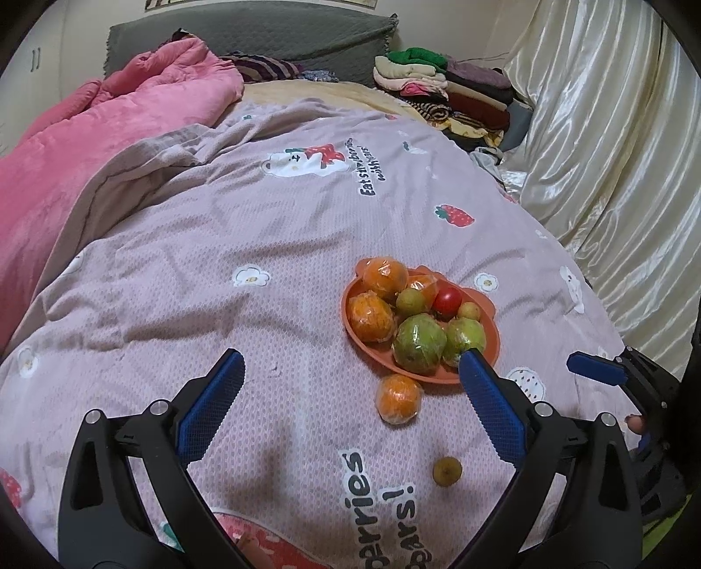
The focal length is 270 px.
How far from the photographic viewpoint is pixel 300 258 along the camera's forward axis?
0.265 m

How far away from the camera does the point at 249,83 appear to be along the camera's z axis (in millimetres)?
1040

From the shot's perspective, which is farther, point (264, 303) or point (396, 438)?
point (264, 303)

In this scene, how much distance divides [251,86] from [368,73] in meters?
0.945

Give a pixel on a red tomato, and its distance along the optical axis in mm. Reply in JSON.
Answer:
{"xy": [448, 301], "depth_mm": 261}

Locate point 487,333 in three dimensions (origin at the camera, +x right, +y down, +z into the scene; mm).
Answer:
(137, 54, 241)

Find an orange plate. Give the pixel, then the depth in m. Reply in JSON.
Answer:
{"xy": [493, 350], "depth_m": 0.220}

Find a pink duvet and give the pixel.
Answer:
(88, 145)

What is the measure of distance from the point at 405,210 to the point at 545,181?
49.92 inches

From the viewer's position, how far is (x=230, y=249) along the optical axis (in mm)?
234

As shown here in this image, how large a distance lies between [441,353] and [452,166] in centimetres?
52.7

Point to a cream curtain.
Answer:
(614, 153)

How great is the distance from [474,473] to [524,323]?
0.613 ft

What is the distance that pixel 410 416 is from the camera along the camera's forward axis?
0.561 ft

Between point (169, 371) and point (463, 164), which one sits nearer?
point (169, 371)

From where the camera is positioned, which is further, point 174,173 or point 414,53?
point 414,53

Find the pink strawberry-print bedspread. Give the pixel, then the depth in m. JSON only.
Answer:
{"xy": [285, 228], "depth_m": 0.281}

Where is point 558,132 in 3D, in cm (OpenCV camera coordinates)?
(111.6, -79.2, 95.5)

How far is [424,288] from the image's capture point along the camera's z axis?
0.252 m

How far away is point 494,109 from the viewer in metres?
1.316

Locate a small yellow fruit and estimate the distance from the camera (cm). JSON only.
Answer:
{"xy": [447, 471], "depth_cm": 15.5}

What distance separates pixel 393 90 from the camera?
53.40 inches

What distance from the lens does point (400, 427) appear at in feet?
0.597
